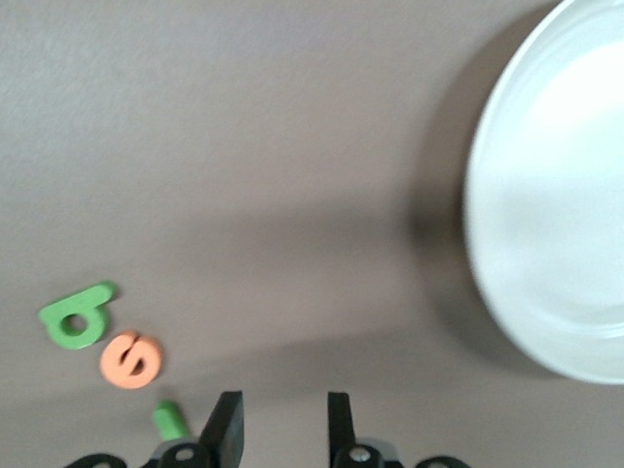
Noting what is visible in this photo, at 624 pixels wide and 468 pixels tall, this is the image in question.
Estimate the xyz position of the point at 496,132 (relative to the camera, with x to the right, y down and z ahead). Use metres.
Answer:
(0.083, -0.046, 0.208)

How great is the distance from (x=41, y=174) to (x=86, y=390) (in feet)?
0.339

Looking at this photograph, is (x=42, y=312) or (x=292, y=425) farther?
(x=292, y=425)

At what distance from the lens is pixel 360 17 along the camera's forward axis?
0.206m

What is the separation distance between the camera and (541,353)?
22.3cm

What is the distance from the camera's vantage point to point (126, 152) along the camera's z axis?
0.668ft

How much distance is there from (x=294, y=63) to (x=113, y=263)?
12.2cm

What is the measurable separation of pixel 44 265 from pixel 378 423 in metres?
0.182

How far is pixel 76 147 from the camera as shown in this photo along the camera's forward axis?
0.658 ft

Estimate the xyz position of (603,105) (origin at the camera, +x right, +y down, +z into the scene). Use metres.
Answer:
(0.141, -0.062, 0.222)

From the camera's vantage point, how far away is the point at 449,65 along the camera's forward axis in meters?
0.214

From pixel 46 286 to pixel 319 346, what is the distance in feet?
0.427

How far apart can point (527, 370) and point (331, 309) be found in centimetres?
11.7

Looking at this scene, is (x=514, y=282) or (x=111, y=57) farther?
(x=514, y=282)

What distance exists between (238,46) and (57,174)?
96 mm

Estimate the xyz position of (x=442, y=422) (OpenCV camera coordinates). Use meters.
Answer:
(0.072, 0.104, 0.247)

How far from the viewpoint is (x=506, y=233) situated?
223 mm

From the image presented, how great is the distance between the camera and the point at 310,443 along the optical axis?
23.9cm

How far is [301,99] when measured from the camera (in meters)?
0.209

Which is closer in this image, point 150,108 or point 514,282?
point 150,108

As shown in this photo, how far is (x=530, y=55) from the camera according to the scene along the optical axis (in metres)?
0.201
